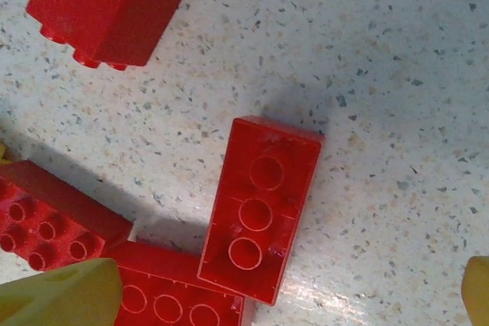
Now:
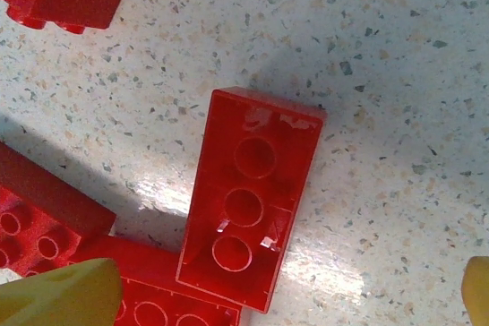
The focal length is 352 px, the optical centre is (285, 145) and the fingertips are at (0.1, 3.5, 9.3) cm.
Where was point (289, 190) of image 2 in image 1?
[293, 200]
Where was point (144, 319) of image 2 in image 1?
[162, 310]
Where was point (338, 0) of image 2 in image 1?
[335, 46]
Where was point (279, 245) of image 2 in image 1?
[285, 247]
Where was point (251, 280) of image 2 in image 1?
[261, 278]
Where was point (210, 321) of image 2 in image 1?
[218, 310]
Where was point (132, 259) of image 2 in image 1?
[155, 260]
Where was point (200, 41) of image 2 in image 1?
[221, 77]
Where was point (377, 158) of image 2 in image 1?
[368, 175]
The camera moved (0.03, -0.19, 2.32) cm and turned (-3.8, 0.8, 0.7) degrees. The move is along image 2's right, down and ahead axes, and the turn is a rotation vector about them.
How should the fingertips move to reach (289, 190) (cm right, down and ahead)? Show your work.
Same point in image 1: (293, 200)
Lens distortion: small
Corrected for the turn = (293, 200) rotated by (3.8, -0.8, -0.7) degrees = (289, 176)
Disparity in y = 176 - 190 = -14 px
Pixels from centre = 176 - 145 = 31 px
Depth = (focal length · move down - pixels from centre · move ahead) / disparity = (352 · (-0.19) - 31 · 2.32) / (-14) = (-66.88 - 71.92) / (-14) = -138.8 / (-14) = 9.9 cm
Right of the camera = (x - centre x) · depth / focal length = (289 - 285) · 9.9 / 352 = 0.1 cm
Down from the camera = (y - centre y) · depth / focal length = (190 - 145) · 9.9 / 352 = 1.3 cm
From the fingertips = (right, down, depth) - fingertips = (0.1, 1.3, 9.9) - (0.1, 3.5, 9.3) = (0.0, -2.2, 0.6) cm
If I closed now, would that point be between the fingertips? no
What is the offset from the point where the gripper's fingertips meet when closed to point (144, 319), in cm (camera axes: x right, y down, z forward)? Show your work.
Same point in image 1: (162, 310)
Lens distortion: small
Corrected for the turn = (162, 310) rotated by (3.8, -0.8, -0.7) degrees = (162, 285)
Disparity in y = 285 - 319 = -34 px
Pixels from centre = 285 - 145 = 140 px
Depth = (focal length · move down - pixels from centre · move ahead) / disparity = (352 · (-0.19) - 140 · 2.32) / (-34) = (-66.88 - 324.8) / (-34) = -391.68 / (-34) = 11.5 cm
Right of the camera = (x - centre x) · depth / focal length = (144 - 285) · 11.5 / 352 = -4.6 cm
Down from the camera = (y - centre y) · depth / focal length = (319 - 145) · 11.5 / 352 = 5.7 cm
From the fingertips = (right, down, depth) - fingertips = (-4.6, 5.7, 11.5) - (0.1, 3.5, 9.3) = (-4.7, 2.2, 2.2) cm
If I closed now, would that point be between the fingertips? no
